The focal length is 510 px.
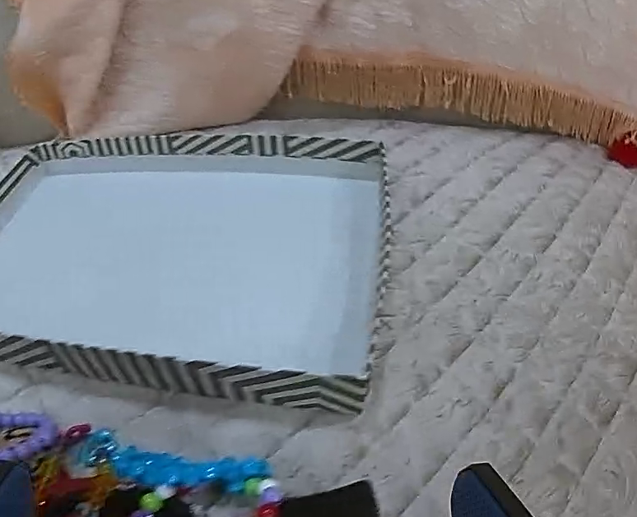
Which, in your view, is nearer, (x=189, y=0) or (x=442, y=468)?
(x=442, y=468)

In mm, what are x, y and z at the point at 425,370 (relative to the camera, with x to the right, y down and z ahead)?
(63, 62, 282)

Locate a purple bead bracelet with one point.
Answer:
(3,434)

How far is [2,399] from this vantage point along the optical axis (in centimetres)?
26.2

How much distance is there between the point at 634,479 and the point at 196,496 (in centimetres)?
23.8

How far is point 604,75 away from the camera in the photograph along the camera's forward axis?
45.4cm

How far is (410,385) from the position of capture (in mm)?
275

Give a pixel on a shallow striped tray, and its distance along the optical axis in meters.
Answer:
(146, 363), 0.252 meters

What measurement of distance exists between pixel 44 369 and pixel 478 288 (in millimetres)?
289

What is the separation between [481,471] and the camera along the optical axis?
104 mm

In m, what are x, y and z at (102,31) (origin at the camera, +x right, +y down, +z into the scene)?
(-0.202, -0.234, 0.436)

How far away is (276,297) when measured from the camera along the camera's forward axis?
0.32m

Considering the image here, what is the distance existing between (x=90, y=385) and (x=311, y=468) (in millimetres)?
142

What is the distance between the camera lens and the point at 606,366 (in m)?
0.28

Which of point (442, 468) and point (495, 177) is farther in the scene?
point (495, 177)

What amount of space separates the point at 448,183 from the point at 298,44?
0.18m

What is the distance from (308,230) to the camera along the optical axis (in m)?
0.37

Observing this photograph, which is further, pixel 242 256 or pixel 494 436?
pixel 242 256

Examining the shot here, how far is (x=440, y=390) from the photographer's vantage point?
0.27m

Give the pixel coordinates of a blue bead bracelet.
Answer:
(195, 468)
